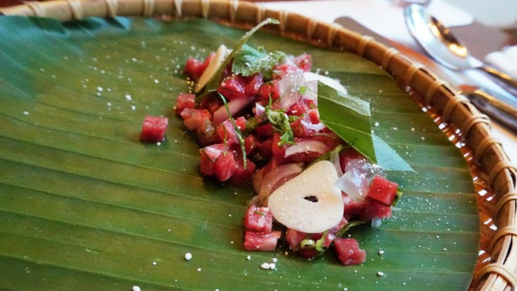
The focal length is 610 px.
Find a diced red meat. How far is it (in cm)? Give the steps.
Location: (260, 241)
Opposite edges: (243, 242), (280, 237)
Size in pixels = √((280 − 243)² + (242 − 237)²) = 37 px
True size ≈ 1.2 cm
Depth = focal length × true size ÷ size in pixels = 610 × 1.2 ÷ 37 = 19.8 cm
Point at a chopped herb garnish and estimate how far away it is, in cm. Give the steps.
Location: (232, 56)
Opposite edges: (200, 95), (267, 18)
Size in pixels = √((267 − 200)² + (95 − 18)²) = 102 px
True size ≈ 4.1 cm
Depth = focal length × true size ÷ size in pixels = 610 × 4.1 ÷ 102 = 24.5 cm
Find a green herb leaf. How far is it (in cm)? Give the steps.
Location: (356, 127)
Opposite edges: (318, 83), (400, 170)
Size in pixels = √((400 − 318)² + (170 − 83)²) = 120 px
True size ≈ 4.1 cm
Depth = focal length × true size ÷ size in pixels = 610 × 4.1 ÷ 120 = 20.8 cm
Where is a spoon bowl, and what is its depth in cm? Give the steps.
Location: (439, 40)
Opposite edges: (405, 9), (469, 68)
Size in pixels = √((469 − 405)² + (68 − 9)²) = 87 px
True size ≈ 4.7 cm
Depth = focal length × true size ÷ size in pixels = 610 × 4.7 ÷ 87 = 33.0 cm
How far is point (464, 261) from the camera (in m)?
0.197
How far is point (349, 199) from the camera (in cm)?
20.5
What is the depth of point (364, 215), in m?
0.208
